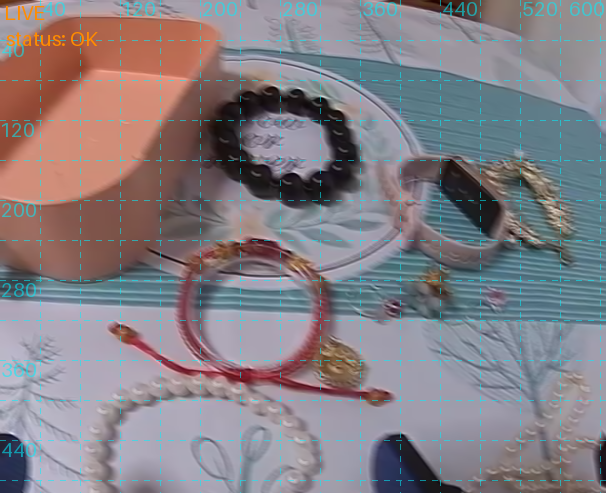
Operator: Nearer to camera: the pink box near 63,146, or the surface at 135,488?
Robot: surface at 135,488
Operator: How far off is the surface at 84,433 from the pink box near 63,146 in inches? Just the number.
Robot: 6.6
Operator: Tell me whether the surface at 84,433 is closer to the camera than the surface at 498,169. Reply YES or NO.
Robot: YES
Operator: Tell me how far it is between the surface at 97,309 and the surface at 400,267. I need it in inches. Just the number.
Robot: 5.4
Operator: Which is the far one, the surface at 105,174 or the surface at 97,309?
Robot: surface at 105,174
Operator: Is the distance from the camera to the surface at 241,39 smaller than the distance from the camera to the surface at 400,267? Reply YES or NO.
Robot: NO
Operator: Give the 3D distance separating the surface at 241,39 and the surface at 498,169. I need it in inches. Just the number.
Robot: 8.5
